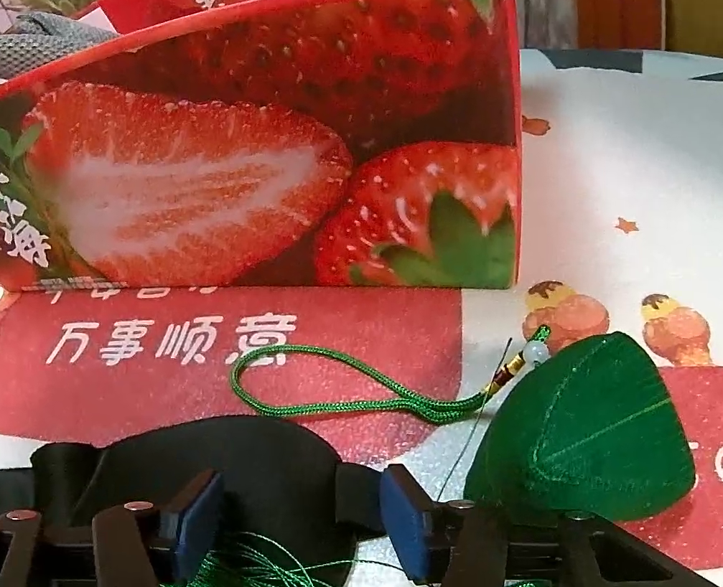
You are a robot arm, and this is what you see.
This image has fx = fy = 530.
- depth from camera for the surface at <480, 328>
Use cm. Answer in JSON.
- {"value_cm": 20.5}
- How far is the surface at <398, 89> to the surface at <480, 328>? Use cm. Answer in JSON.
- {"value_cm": 9.5}
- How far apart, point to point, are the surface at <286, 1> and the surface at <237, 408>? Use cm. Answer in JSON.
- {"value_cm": 14.3}
